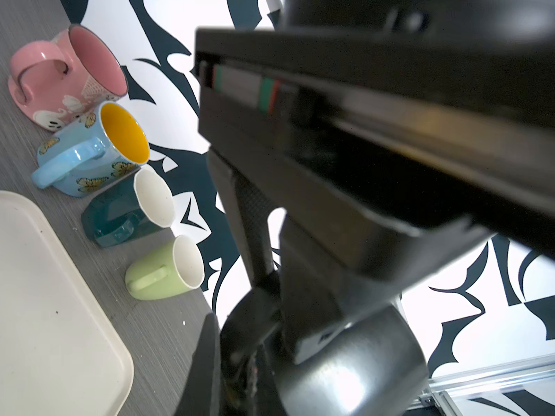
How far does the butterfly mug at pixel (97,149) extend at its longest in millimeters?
145
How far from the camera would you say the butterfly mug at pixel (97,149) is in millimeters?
271
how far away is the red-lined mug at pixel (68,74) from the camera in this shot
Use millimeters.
279
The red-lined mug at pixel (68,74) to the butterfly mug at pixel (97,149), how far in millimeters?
96
